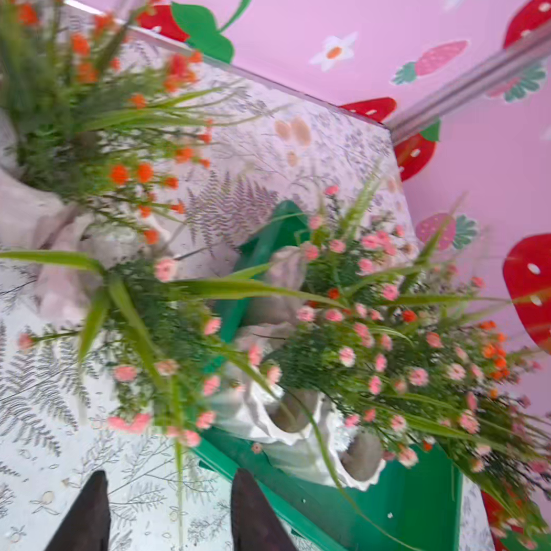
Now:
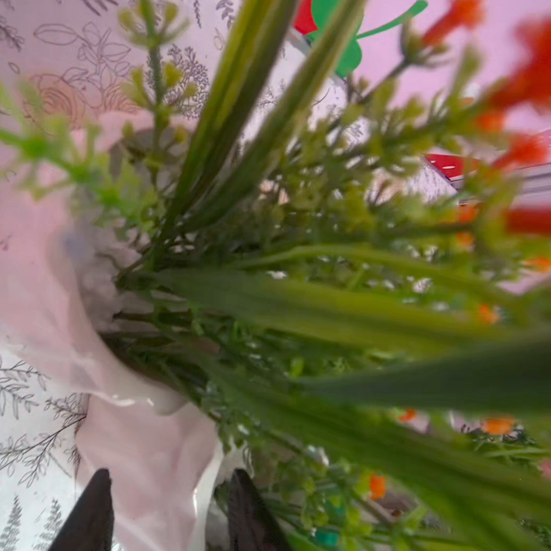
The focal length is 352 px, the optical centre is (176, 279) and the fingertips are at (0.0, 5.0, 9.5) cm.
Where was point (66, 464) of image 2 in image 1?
[32, 305]
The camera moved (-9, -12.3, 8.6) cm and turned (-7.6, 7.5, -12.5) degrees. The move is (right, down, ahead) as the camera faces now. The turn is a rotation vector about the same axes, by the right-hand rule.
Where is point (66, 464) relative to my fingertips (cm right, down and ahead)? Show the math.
In image 1: (32, 305)
Lens distortion: small
Corrected for the turn = (32, 305) rotated by (7.6, -7.5, 12.5) degrees = (-23, 219)
Disparity in y = 219 - 464 = -245 px
Pixels from centre = 219 - 279 = -60 px
Depth = (focal length * move down - pixels from centre * move ahead) / disparity = (352 * (-12.3) - (-60) * 8.6) / (-245) = (-4329.6 - (-516)) / (-245) = -3813.6 / (-245) = 15.6 cm
Right of the camera ≈ -4.8 cm
Down from the camera ≈ 7.7 cm
From the fingertips = (right, down, depth) - fingertips = (-4.8, 7.7, 15.6) - (0.0, 5.0, 9.5) = (-4.8, 2.7, 6.1) cm
Between the fingers? no
